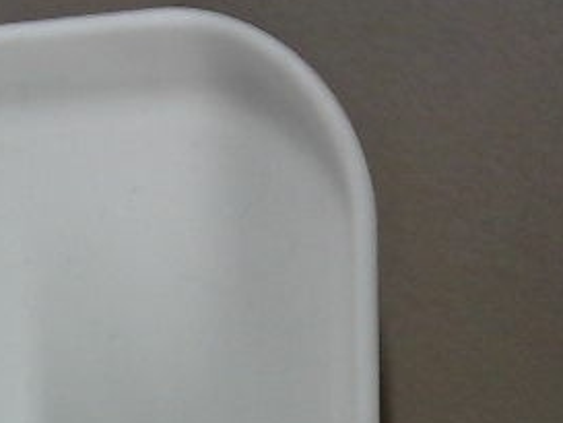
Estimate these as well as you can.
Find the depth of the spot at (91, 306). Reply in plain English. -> Looks like 189 mm.
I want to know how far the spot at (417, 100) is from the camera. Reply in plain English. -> That's 184 mm.
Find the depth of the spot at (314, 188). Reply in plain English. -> It's about 182 mm away.
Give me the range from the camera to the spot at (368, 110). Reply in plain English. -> The camera is 186 mm from the spot at (368, 110).
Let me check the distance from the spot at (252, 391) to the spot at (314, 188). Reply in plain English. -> 41 mm
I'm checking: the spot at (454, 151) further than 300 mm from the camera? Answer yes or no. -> No.
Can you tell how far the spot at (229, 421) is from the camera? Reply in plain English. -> 182 mm from the camera.
